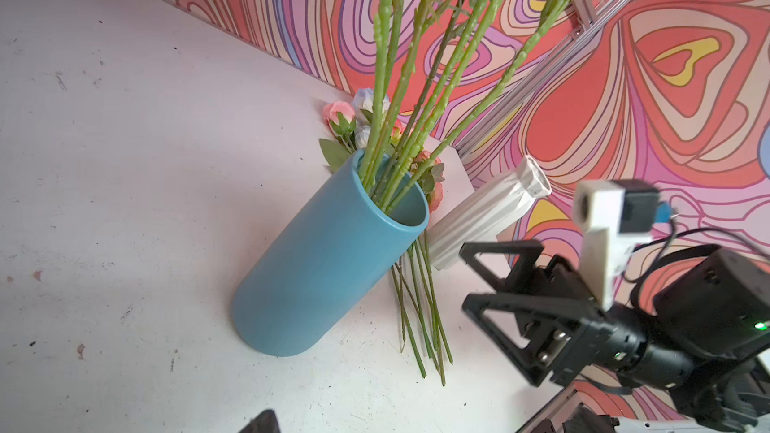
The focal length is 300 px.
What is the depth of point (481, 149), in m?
0.957
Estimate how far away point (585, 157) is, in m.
0.753
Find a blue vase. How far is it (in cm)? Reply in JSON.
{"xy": [339, 245], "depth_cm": 20.7}
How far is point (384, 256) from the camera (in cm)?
21.5
